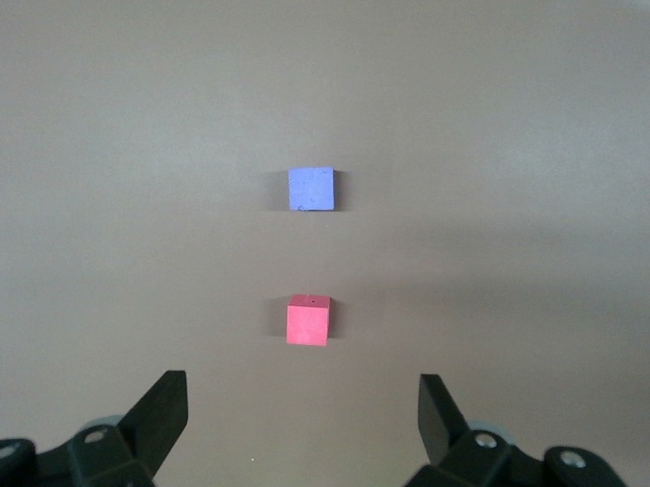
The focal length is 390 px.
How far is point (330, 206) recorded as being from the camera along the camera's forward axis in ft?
1.818

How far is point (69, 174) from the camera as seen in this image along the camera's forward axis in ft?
2.034

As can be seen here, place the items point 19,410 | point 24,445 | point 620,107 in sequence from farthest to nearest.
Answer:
point 19,410
point 620,107
point 24,445

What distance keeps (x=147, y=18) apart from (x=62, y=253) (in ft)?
1.288

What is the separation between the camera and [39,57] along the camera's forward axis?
1.948ft

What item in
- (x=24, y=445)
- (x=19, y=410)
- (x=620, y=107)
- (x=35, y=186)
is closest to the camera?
(x=24, y=445)

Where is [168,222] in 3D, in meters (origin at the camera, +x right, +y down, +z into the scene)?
(-0.255, -0.040, 0.626)

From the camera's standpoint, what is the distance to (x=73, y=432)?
692 mm

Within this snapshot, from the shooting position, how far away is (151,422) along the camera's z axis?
12.0 centimetres

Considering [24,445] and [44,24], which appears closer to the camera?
[24,445]

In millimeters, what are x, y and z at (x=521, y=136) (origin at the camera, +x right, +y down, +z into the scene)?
(287, -166, 581)

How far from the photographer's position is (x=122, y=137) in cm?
60.8

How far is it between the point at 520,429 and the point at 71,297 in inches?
30.83

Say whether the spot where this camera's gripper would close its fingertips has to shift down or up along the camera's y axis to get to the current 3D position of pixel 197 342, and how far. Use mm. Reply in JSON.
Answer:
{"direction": "down", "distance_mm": 96}

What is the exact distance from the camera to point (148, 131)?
1.983 ft

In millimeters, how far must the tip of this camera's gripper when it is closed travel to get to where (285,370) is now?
516

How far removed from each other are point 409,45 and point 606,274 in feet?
1.519

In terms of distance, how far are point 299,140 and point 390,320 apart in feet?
1.039

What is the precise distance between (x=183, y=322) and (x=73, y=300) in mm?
189

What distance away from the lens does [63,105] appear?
60.3cm

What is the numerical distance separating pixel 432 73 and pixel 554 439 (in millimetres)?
626

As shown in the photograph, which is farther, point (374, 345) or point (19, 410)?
point (19, 410)

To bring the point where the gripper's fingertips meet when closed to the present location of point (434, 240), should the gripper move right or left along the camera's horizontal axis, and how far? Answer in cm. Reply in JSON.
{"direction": "right", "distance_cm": 17.5}

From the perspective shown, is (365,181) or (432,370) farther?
(432,370)

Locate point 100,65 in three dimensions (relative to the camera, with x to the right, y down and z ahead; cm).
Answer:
(-34.6, -27.7, 59.2)

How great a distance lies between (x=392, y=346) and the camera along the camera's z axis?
2.103 ft

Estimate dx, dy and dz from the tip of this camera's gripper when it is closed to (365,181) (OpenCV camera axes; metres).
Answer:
(0.067, -0.164, 0.438)
